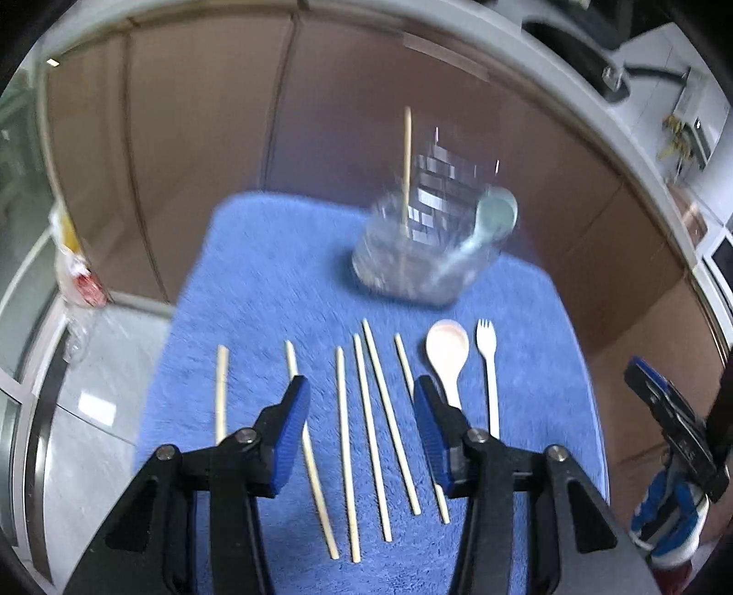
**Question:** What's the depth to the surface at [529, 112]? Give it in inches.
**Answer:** Approximately 9.9 inches.

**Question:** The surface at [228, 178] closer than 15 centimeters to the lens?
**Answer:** No.

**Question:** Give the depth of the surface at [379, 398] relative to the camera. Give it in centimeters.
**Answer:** Approximately 24.6 centimeters.

